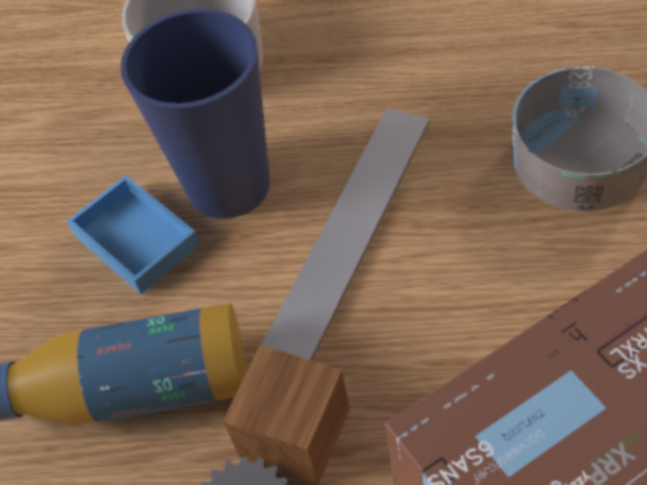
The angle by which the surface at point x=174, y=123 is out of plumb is 6°.
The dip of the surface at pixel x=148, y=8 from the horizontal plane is 87°.
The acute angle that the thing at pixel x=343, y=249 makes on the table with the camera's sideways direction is 66°.
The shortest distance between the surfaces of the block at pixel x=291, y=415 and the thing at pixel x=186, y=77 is 11.3 cm.
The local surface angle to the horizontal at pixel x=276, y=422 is 0°.
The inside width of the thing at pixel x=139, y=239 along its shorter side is 4.1 cm.
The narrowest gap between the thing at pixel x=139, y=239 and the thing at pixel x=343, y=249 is 6.7 cm.
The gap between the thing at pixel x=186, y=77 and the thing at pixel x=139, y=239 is 1.5 cm.
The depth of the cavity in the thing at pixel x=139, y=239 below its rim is 1.2 cm.
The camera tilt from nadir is 36°.
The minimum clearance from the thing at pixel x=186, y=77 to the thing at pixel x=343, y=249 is 4.4 cm.
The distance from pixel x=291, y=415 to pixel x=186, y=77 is 21.7 cm.
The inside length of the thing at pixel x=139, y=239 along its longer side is 6.1 cm.
